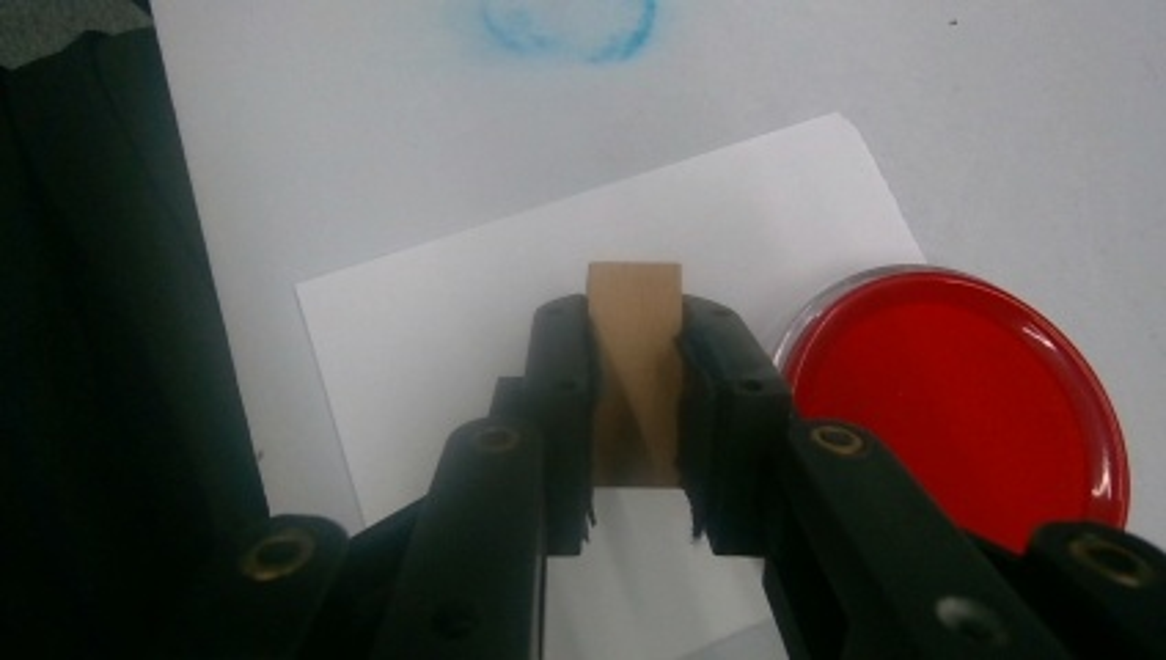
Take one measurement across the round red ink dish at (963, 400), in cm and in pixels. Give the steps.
Actual size ≈ 7.5 cm
Opposite edges: (821, 294), (1128, 507)
Size in the image = √((1128 − 821)² + (507 − 294)²) = 374 px
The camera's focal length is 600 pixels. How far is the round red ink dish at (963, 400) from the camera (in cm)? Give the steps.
Depth = focal length × actual size ÷ size in the image = 600 × 7.5 ÷ 374 = 12.0 cm
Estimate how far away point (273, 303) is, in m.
0.13
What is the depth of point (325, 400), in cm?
12.9
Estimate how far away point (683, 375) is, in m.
0.09
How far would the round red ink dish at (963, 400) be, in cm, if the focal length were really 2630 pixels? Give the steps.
Depth = focal length × actual size ÷ size in the image = 2630 × 7.5 ÷ 374 = 52.7 cm
